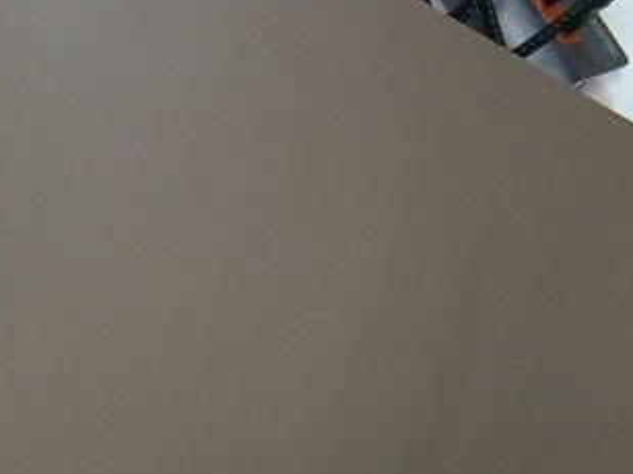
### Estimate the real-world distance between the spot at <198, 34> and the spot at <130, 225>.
6.7 cm

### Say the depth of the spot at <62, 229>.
25.6 cm

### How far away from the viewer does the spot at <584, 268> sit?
31.3 cm

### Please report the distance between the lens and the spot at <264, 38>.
30.1 cm

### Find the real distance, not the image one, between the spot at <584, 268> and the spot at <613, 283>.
1.1 cm

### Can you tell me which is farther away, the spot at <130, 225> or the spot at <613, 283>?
The spot at <613, 283>

